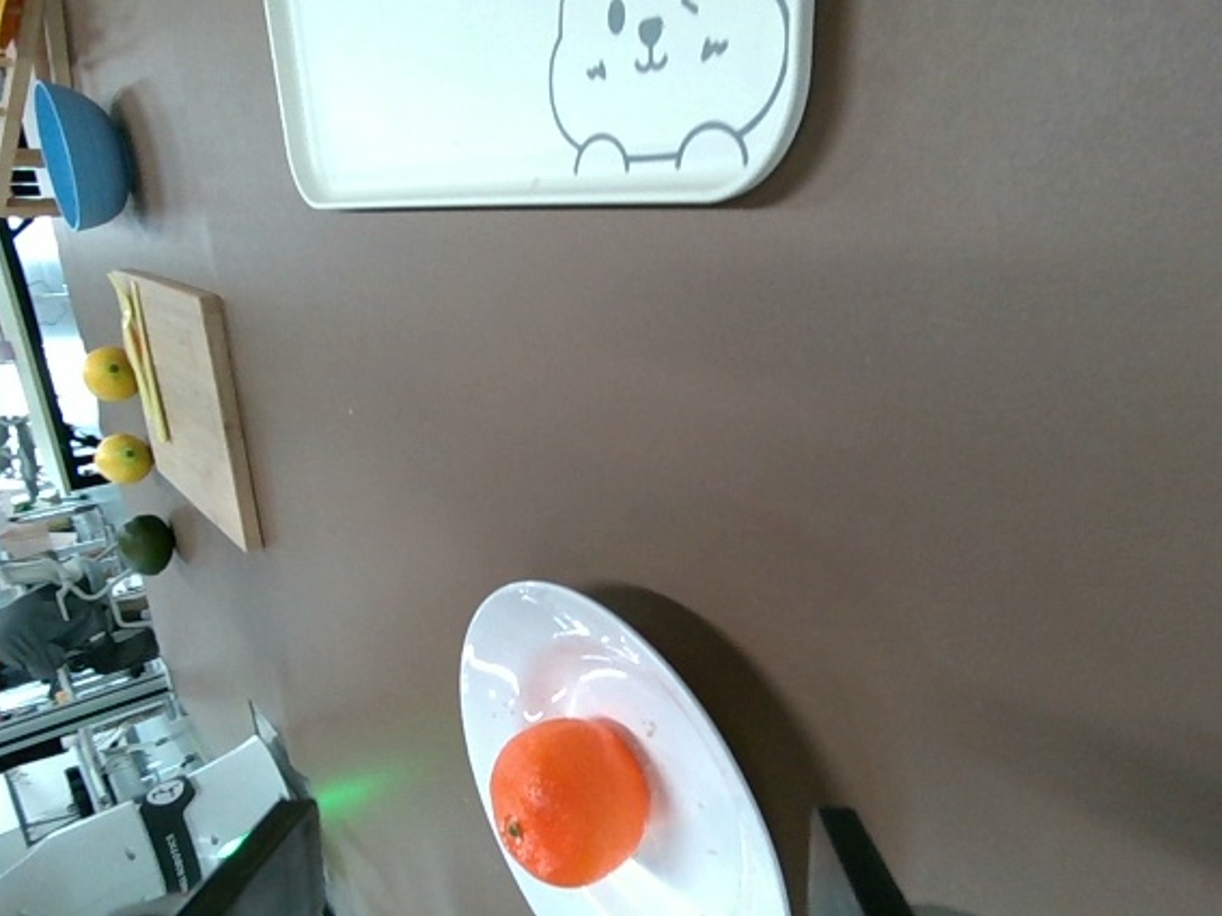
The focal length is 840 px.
[INFO] the orange near <567, 785> distance from viewpoint: 14.0 inches
[INFO] gripper opening for the orange near <567, 785>: 2.7 inches
